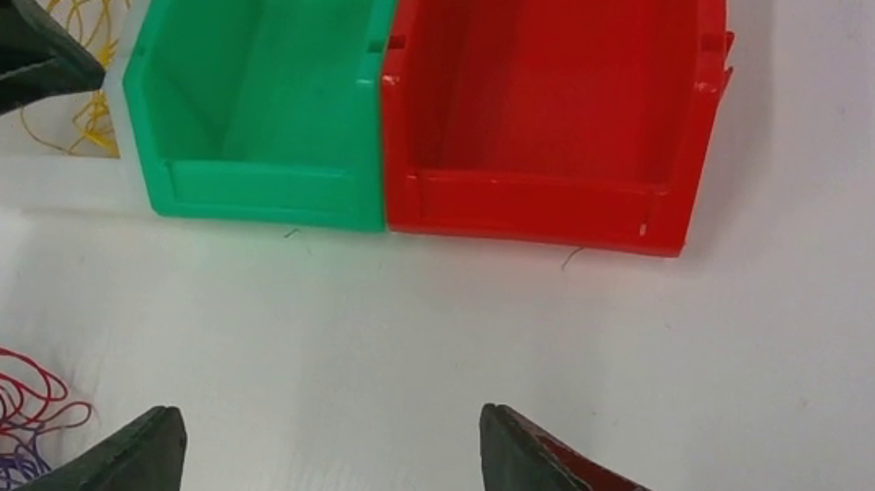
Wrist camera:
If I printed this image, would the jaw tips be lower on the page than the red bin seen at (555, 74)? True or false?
True.
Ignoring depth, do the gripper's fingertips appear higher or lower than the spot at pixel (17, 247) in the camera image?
The gripper's fingertips are lower in the camera image.
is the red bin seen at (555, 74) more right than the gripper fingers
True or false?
True
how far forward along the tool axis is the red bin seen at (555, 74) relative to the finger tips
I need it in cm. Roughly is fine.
23 centimetres along the approach axis.
